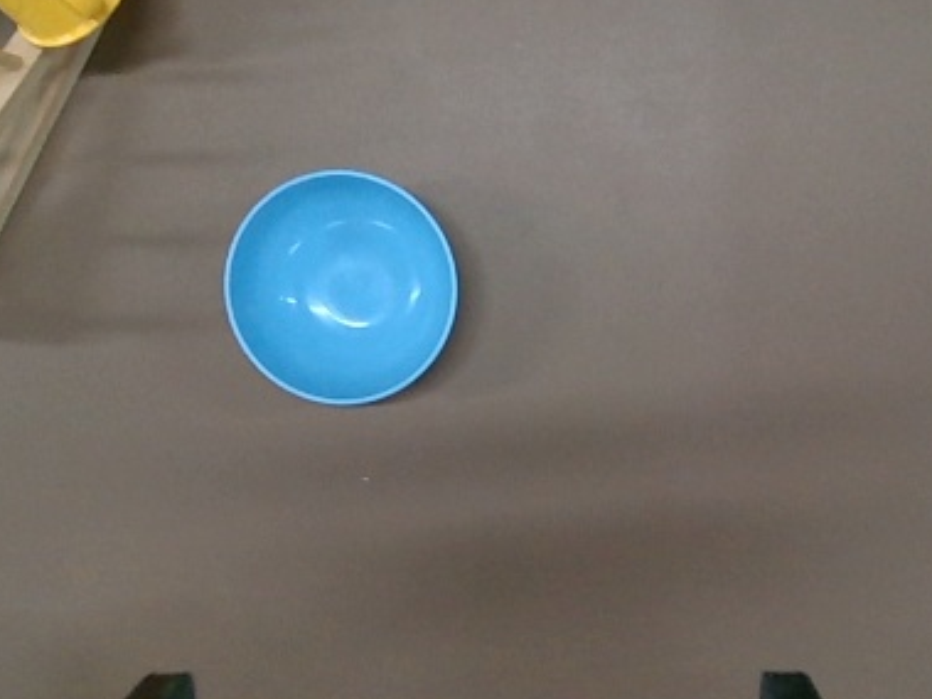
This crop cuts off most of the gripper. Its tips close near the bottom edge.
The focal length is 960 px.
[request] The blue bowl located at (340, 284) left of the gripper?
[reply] Yes.
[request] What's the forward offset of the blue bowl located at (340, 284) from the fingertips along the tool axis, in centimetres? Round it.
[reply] Around 43 cm to go.
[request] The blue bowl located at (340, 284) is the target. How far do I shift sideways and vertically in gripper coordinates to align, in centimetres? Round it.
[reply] Go 11 cm left and 6 cm up.
